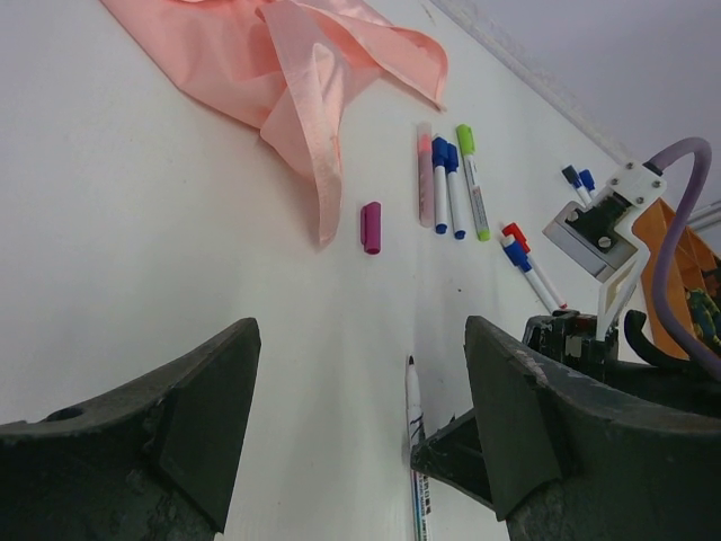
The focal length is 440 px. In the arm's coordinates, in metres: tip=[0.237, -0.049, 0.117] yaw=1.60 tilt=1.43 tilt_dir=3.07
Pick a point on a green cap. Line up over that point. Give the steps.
Green cap: at (464, 130)
Where the gripper would land: (235, 393)
Offset right in the picture ≈ 0.203 m
Offset up in the picture ≈ 0.305 m
Picture right, in the arm's axes = (cos(yaw), sin(yaw)) = (cos(1.60), sin(1.60)) = (-0.029, 1.000)
Picture up, in the arm's axes = (-sin(yaw), cos(yaw)) = (-1.000, -0.029)
Move = offset right · picture right + offset up · picture up = 0.203 · (-0.029, 1.000) + 0.305 · (-1.000, -0.029) = (-0.311, 0.194) m
Target = tip + move = (0.237, -0.049) + (-0.311, 0.194) = (-0.074, 0.145) m
Length of the move = √((-0.311)² + 0.194²) = 0.367 m
Lined up already (within 0.02 m)? 0.367 ≥ 0.02, so no
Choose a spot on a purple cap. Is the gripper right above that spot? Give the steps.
Purple cap: at (372, 211)
Where the gripper would land: (235, 393)
Offset right in the picture ≈ 0.080 m
Offset up in the picture ≈ 0.146 m
Picture right, in the arm's axes = (cos(yaw), sin(yaw)) = (cos(1.60), sin(1.60)) = (-0.029, 1.000)
Picture up, in the arm's axes = (-sin(yaw), cos(yaw)) = (-1.000, -0.029)
Move = offset right · picture right + offset up · picture up = 0.080 · (-0.029, 1.000) + 0.146 · (-1.000, -0.029) = (-0.148, 0.076) m
Target = tip + move = (0.237, -0.049) + (-0.148, 0.076) = (0.089, 0.027) m
Length of the move = √((-0.148)² + 0.076²) = 0.166 m
Lined up (within 0.02 m)? 0.166 ≥ 0.02, so no
